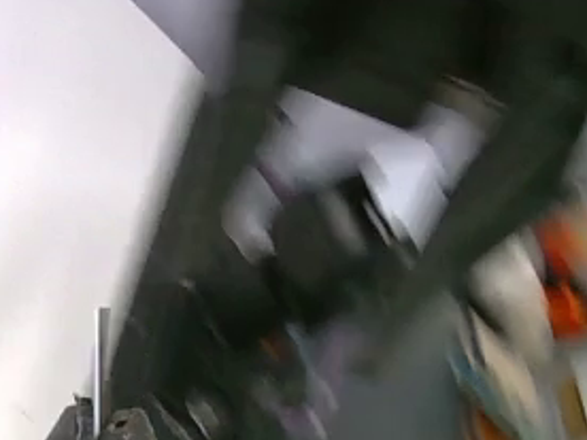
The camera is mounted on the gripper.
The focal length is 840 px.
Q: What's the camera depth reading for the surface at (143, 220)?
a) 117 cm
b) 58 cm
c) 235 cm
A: b
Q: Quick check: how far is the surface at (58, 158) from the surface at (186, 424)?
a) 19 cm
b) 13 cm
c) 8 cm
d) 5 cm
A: a
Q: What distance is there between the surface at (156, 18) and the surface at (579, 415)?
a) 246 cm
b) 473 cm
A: a
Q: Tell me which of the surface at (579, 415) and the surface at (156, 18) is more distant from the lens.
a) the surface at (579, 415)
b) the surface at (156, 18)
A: a
